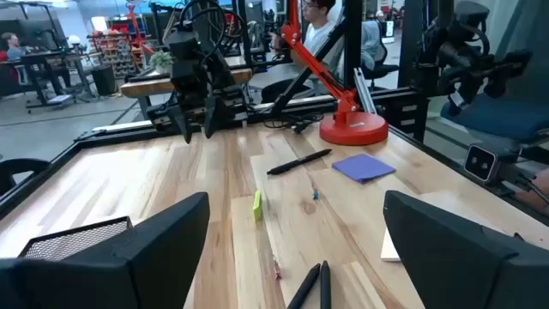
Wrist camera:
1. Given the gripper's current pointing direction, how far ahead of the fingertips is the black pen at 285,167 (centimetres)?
37.0 centimetres
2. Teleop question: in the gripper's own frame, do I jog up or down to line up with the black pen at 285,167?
down
